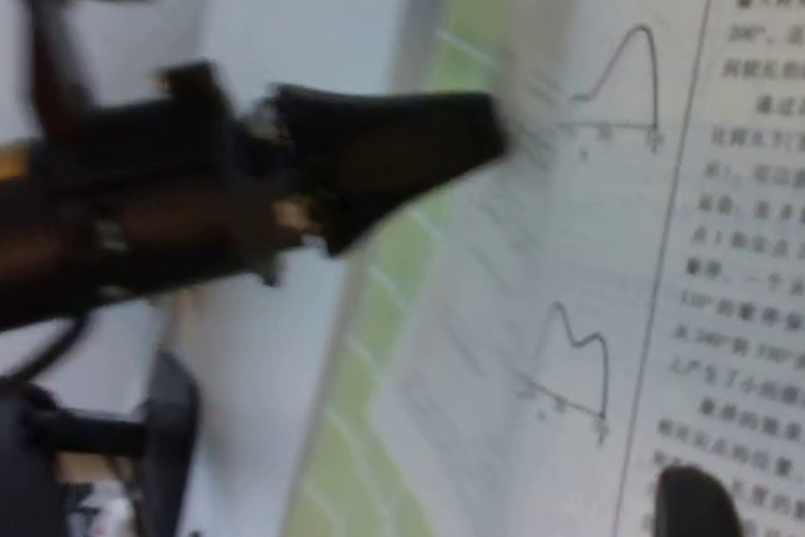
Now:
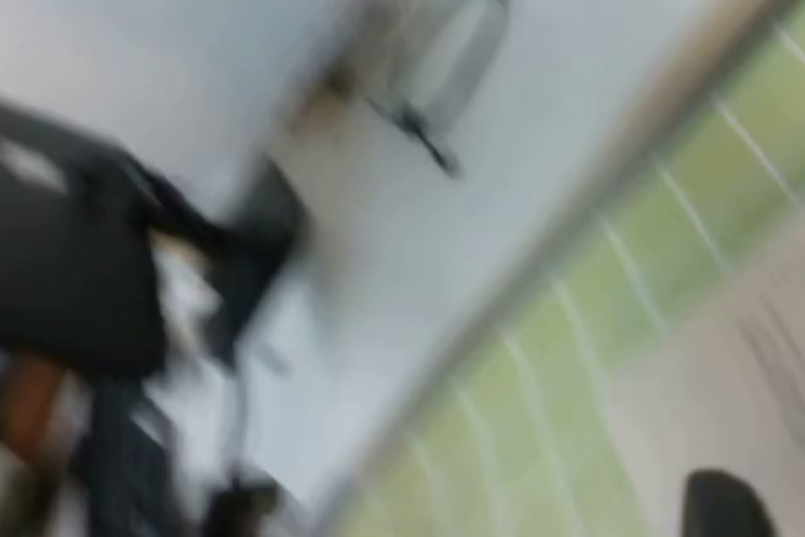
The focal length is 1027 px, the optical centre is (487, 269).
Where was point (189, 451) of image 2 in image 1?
out of view
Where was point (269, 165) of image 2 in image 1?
[162, 357]
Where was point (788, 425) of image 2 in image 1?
[467, 352]
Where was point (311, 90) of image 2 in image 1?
hidden
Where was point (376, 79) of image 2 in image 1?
hidden
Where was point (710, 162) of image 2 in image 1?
hidden
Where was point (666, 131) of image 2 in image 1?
hidden
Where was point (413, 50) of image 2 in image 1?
hidden
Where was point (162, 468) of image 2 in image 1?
out of view
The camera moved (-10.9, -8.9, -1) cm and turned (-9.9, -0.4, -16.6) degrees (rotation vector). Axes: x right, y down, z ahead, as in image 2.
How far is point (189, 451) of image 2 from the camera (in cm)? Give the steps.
Match in image 1: out of view, so can't triangulate
Estimated depth: about 107.0 cm
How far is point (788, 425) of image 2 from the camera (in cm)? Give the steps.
Match in image 1: (467, 352)
Lens distortion: small
With the camera's turn undone = (467, 352) rotated by (9.9, 0.4, 16.6) degrees = (477, 168)
Disparity in x = 477 - 788 = -311 px
Pixels from centre = 477 - 487 = -10 px
Depth = (focal length * move right - pixels from centre * move ahead) / disparity = (1027 * (-10.9) - (-10) * (-1)) / (-311) = (-11194.3 - 10) / (-311) = -11204.3 / (-311) = 36.0 cm
